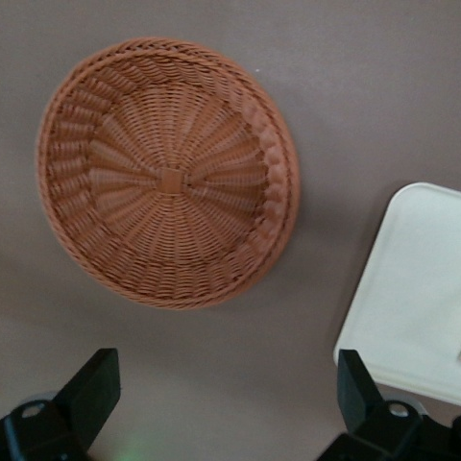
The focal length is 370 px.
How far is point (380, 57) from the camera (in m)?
0.395
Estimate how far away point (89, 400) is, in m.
0.122
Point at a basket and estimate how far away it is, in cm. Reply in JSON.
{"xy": [167, 173], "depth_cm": 43.9}
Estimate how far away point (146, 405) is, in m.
0.558
